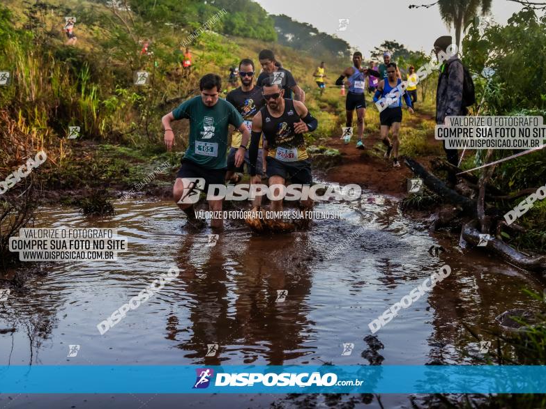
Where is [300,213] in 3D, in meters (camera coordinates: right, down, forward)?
(0.40, 0.13, 8.31)

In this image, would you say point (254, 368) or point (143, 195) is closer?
point (254, 368)

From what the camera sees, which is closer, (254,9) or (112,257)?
(112,257)

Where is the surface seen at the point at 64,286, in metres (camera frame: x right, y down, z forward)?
(-2.00, 0.78, 5.61)

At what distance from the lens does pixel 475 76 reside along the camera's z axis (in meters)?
11.0

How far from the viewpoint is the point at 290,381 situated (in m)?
3.73

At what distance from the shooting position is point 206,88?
7.50 m

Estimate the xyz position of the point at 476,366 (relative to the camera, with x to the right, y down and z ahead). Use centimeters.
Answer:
(135, 107, 385)

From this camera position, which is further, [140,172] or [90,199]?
[140,172]

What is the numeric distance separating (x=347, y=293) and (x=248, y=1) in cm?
6312

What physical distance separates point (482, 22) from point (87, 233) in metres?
6.20

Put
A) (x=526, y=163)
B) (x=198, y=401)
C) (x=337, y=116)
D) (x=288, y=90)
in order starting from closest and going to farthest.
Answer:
(x=198, y=401)
(x=526, y=163)
(x=288, y=90)
(x=337, y=116)

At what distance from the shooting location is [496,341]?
4222 mm

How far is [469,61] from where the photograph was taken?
8649mm

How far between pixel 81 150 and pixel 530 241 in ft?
30.7

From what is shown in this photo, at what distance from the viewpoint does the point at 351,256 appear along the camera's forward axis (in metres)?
6.88

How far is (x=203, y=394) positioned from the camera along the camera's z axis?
3617 mm

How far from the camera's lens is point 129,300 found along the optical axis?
5268mm

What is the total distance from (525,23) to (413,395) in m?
5.92

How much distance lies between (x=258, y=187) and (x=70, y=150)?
5.26 meters

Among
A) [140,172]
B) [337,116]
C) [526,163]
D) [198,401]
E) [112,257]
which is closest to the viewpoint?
[198,401]

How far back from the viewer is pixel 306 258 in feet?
22.2

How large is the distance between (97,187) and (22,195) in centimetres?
453
